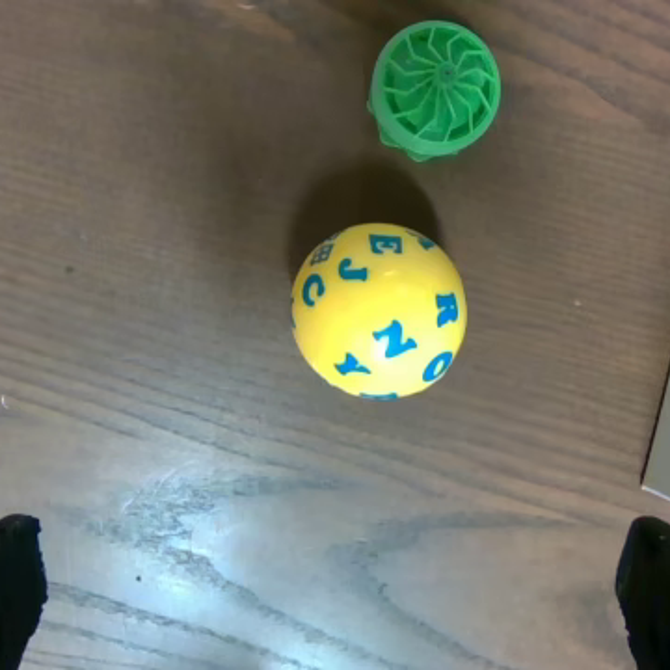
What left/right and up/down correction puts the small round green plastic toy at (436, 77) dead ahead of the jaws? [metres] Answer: right by 0.044 m, then up by 0.059 m
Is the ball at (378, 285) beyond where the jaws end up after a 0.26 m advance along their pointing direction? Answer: no
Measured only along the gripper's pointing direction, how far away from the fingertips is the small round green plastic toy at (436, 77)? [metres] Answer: 0.186 m
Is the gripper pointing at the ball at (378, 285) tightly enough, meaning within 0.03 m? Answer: yes
